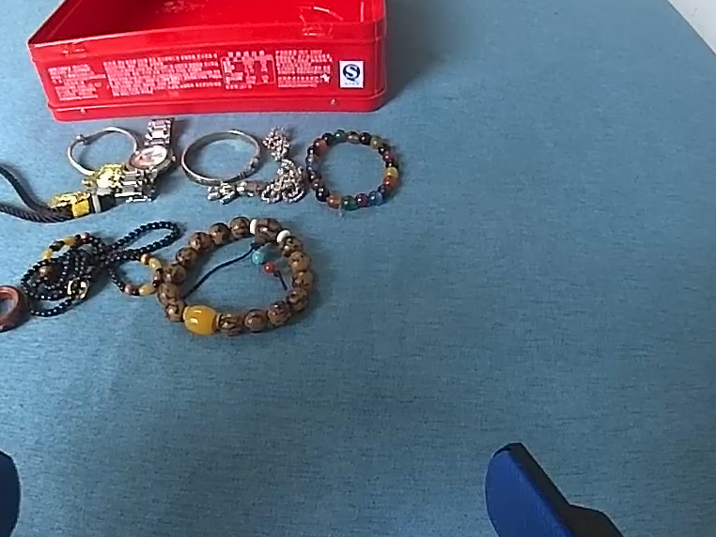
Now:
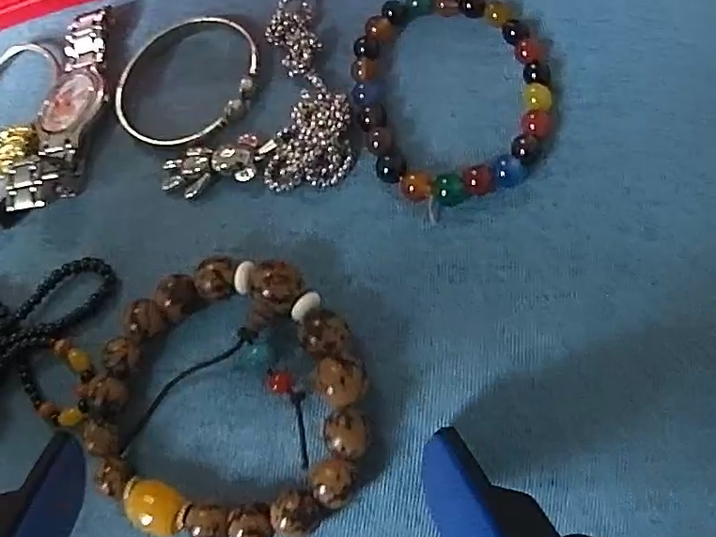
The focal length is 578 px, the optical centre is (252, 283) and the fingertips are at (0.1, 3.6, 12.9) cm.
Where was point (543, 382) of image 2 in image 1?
[391, 269]
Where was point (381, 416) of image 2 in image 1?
[318, 281]
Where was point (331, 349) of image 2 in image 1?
[296, 248]
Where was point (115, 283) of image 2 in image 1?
[180, 231]
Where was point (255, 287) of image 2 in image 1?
[260, 227]
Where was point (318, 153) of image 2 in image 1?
[288, 189]
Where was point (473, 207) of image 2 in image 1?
[359, 212]
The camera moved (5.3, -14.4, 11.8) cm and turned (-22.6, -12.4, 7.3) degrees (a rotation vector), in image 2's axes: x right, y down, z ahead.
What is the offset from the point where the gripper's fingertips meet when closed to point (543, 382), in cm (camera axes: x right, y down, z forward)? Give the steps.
Match in image 1: (391, 269)
Lens distortion: large, but it has little effect on this depth
Without the rotation = (391, 269) rotated by (22.6, 12.4, -7.3) degrees = (538, -18)
Parallax in y = -18 − 382 = -400 px
Pixels from centre = -18 − 283 = -301 px
Depth = (focal length × move down − pixels from centre × move ahead) ÷ parallax = (578 × (-14.4) − (-301) × 11.8) ÷ (-400) = (-8323.2 − (-3551.8)) ÷ (-400) = -4771.4 ÷ (-400) = 11.9 cm
Right of the camera ≈ 6.7 cm
Down from the camera ≈ 2.3 cm
Offset = (right, down, depth) − fingertips = (6.7, 2.3, 11.9) − (0.1, 3.6, 12.9) = (6.6, -1.3, -1.0) cm
Between the fingers? no
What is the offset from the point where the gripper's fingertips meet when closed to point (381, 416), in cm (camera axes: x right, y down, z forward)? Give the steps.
Match in image 1: (318, 281)
Lens distortion: small
Without the rotation = (318, 281) rotated by (22.6, 12.4, -7.3) degrees = (447, 14)
Parallax in y = 14 − 416 = -402 px
Pixels from centre = 14 − 283 = -269 px
Depth = (focal length × move down − pixels from centre × move ahead) ÷ parallax = (578 × (-14.4) − (-269) × 11.8) ÷ (-402) = (-8323.2 − (-3174.2)) ÷ (-402) = -5149 ÷ (-402) = 12.8 cm
Right of the camera ≈ 3.0 cm
Down from the camera ≈ 3.0 cm
Offset = (right, down, depth) − fingertips = (3.0, 3.0, 12.8) − (0.1, 3.6, 12.9) = (2.9, -0.6, -0.1) cm
Between the fingers? maybe
